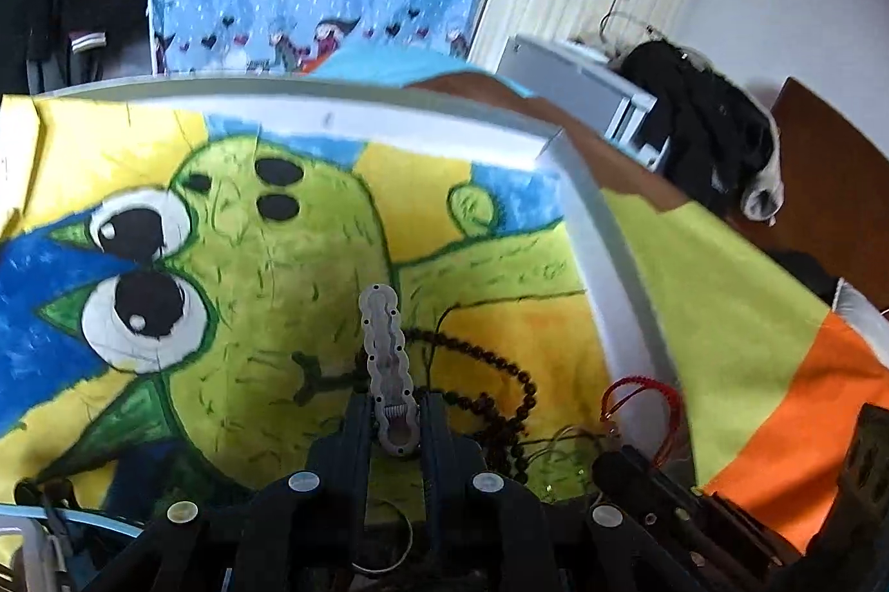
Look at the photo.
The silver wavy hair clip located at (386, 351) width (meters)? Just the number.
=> 0.013
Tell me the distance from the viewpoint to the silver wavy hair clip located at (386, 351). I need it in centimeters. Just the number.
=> 12.5
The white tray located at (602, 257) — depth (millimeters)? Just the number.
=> 214
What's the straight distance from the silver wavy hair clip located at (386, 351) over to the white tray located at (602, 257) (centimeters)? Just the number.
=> 16.2
